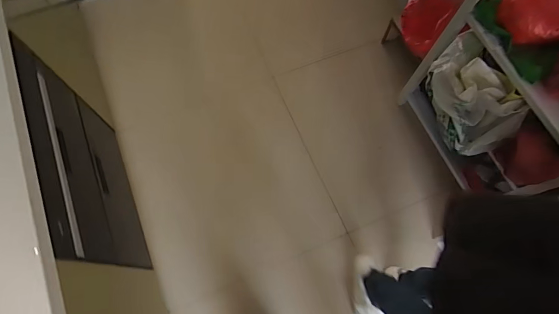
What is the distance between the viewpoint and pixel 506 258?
1.253 feet

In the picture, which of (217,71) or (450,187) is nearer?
(450,187)

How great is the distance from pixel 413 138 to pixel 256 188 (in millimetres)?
701

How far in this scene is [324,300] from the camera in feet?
4.292

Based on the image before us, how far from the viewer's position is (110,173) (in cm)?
122.0

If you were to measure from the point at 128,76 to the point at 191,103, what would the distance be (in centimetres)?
37.0

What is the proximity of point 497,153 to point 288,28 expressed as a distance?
1449 millimetres

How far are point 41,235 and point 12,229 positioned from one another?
0.047 meters

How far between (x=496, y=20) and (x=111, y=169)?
1325mm

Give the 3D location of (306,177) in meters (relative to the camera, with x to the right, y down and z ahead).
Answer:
(0.112, 0.086, 1.435)

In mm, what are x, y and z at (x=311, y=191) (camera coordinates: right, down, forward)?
(130, 141, 1421)

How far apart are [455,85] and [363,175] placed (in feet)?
2.295

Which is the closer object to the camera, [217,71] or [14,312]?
[14,312]

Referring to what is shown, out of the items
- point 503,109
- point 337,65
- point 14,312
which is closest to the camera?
point 14,312

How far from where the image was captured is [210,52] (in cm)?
201.5

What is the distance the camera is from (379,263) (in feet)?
4.550

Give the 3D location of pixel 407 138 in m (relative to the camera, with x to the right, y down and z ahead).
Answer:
(0.546, -0.080, 1.501)

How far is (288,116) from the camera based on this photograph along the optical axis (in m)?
1.561

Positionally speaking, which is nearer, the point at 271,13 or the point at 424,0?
the point at 424,0

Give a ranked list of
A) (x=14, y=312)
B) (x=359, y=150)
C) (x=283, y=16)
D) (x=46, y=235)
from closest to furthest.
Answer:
(x=14, y=312)
(x=46, y=235)
(x=359, y=150)
(x=283, y=16)

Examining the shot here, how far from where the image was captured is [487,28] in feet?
3.533

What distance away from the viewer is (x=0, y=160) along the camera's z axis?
665 mm

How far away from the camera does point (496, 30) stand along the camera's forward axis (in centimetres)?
105.0
